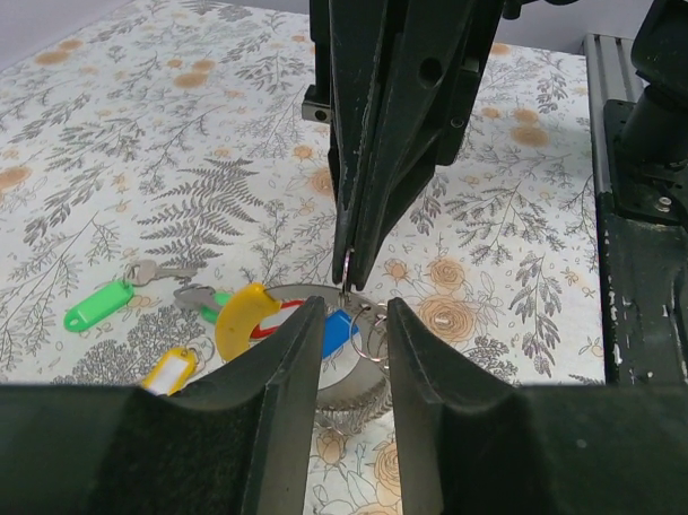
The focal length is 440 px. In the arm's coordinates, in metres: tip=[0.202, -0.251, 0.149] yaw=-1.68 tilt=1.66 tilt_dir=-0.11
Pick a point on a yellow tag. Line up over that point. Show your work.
Yellow tag: pixel (250, 306)
Going straight down, the gripper lands at: (352, 455)
Gap right in the image ≈ -0.044 m
Gap up in the image ≈ 0.022 m
Image right, in the arm's axes = (cos(yaw), sin(yaw)) = (cos(-1.68), sin(-1.68)) = (-0.109, -0.994)
Image up, in the arm's axes = (-sin(yaw), cos(yaw)) = (0.994, -0.109)
Move = gap right · image right + gap up · image up = -0.044 · (-0.109, -0.994) + 0.022 · (0.994, -0.109) = (0.027, 0.041) m
New position = tip + move = (0.202, -0.251) + (0.027, 0.041) = (0.229, -0.210) m
Distance to move = √(0.027² + 0.041²) = 0.049 m
Lined up before the move (within 0.02 m)? 0.049 ≥ 0.02, so no
